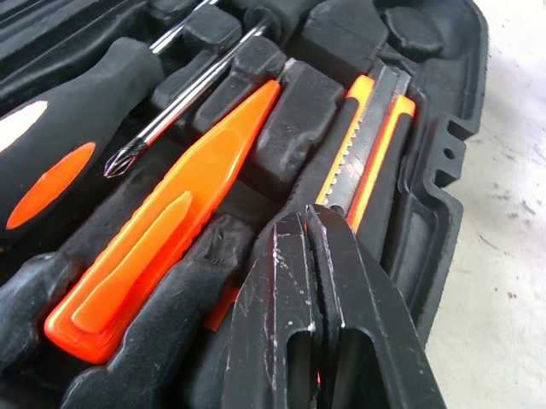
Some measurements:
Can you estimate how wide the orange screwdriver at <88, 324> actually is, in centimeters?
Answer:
1.7 cm
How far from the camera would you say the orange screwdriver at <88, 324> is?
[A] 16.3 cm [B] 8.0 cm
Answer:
[B] 8.0 cm
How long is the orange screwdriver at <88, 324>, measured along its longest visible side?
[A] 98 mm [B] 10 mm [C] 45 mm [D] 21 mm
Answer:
[A] 98 mm
